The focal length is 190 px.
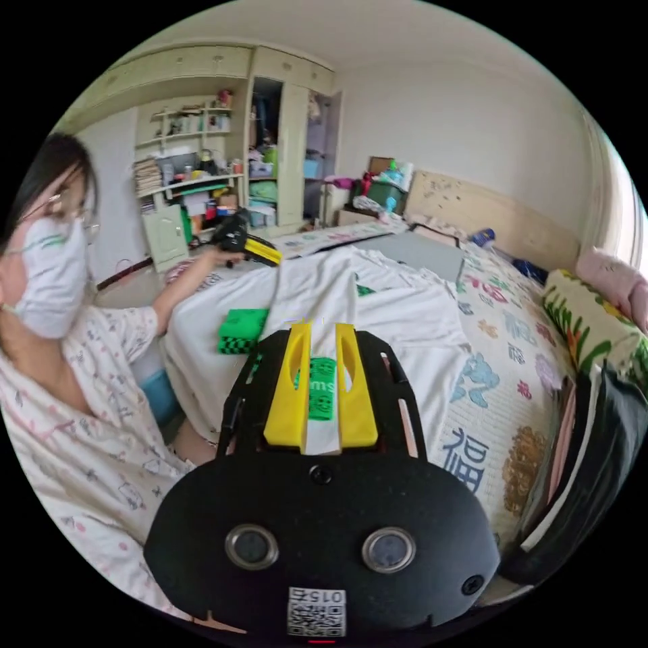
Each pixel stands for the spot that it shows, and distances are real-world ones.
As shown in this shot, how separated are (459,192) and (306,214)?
2823 mm

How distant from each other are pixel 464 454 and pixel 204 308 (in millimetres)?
699

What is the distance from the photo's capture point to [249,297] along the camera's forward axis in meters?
0.534

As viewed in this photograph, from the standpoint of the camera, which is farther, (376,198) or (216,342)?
(376,198)

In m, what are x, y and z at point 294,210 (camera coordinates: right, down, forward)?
(-0.540, -2.181, 3.144)

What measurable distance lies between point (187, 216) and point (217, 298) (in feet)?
9.354

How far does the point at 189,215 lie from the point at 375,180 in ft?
9.233

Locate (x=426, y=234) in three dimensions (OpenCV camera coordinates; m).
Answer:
(1.077, -0.976, 1.681)

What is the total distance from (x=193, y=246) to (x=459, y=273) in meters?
3.408

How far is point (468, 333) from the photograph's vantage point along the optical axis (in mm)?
481

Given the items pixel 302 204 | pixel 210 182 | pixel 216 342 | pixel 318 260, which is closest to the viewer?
pixel 216 342

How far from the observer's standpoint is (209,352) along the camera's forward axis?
0.363 m

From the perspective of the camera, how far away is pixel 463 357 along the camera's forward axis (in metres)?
0.390

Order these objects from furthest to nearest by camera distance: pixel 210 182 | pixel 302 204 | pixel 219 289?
pixel 302 204, pixel 210 182, pixel 219 289

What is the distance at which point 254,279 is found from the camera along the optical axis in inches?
23.80

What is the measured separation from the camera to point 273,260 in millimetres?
647

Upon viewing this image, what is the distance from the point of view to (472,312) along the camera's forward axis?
1.887ft

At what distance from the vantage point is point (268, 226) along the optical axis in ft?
9.994

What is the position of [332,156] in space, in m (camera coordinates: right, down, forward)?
(0.163, -3.165, 2.688)

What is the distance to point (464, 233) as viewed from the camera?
181.6cm

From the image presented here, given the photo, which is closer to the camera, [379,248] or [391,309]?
[391,309]

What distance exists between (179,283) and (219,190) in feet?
9.817
